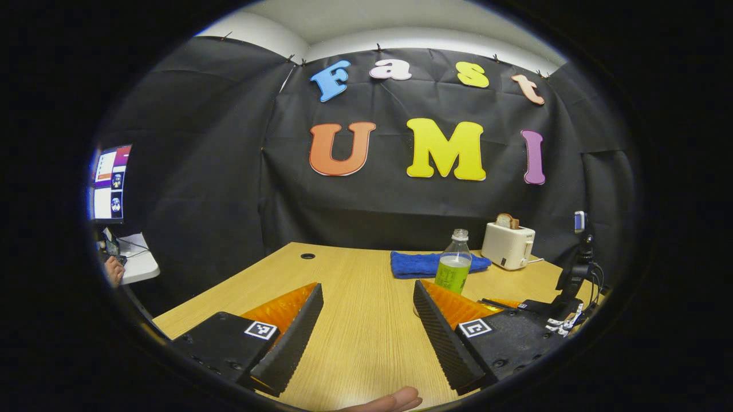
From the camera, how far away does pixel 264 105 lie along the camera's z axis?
0.67m

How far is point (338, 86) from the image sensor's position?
0.72 meters

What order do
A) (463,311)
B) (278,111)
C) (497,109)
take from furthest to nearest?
1. (278,111)
2. (497,109)
3. (463,311)

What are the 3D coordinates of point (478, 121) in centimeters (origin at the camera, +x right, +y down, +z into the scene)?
(49.2, -44.3, 60.6)

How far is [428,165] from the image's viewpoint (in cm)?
65.7

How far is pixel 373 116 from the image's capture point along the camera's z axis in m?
0.70

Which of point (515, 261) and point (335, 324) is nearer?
point (335, 324)

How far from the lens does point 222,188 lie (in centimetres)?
54.7

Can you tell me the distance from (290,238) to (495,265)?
2.776ft

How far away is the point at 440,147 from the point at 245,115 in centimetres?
86.2

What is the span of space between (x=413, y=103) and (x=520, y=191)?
25.70 inches

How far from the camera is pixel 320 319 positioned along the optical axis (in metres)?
0.27

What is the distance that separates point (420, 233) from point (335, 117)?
2.227 feet

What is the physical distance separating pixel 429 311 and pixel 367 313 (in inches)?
9.56

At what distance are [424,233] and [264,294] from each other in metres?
0.59

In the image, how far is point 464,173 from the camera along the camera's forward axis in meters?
0.64

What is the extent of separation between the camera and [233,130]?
0.55 m

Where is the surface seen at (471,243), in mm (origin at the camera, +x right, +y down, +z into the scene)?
(448, 164, 678)

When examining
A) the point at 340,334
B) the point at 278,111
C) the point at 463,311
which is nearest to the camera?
the point at 463,311

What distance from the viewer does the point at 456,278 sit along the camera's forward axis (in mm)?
252

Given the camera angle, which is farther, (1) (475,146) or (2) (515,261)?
(1) (475,146)

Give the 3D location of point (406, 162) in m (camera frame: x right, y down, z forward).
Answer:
(0.154, -0.205, 0.674)

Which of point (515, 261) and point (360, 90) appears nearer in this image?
point (515, 261)
